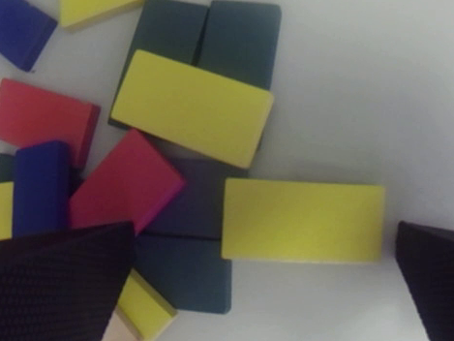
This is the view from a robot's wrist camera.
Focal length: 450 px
<question>is the yellow brick at [303, 220] thinner than 1 centimeter across
Format: JSON</question>
<answer>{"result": false}</answer>
<question>For this image, determine the depth of the yellow brick at [303, 220]. Report lengths in centimetres. Format: JSON</question>
<answer>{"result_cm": 11.2}</answer>
<question>Measure the yellow brick at [303, 220] for me, longest side. Report lengths in centimetres. Format: JSON</question>
<answer>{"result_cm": 4.2}</answer>
